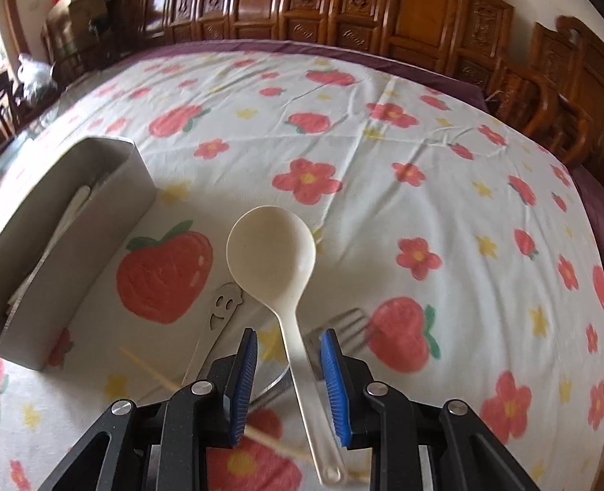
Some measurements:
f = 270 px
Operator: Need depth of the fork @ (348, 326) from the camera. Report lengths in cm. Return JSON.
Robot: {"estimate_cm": 15.7}
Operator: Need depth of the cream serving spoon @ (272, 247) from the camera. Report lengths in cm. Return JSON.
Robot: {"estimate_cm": 16.6}
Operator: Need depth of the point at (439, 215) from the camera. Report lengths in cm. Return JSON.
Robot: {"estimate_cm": 21.1}
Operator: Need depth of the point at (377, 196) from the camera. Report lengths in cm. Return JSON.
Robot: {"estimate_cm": 21.9}
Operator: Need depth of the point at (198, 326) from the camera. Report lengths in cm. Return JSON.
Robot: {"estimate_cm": 15.3}
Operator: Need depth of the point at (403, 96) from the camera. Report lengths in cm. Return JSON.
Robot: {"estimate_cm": 35.0}
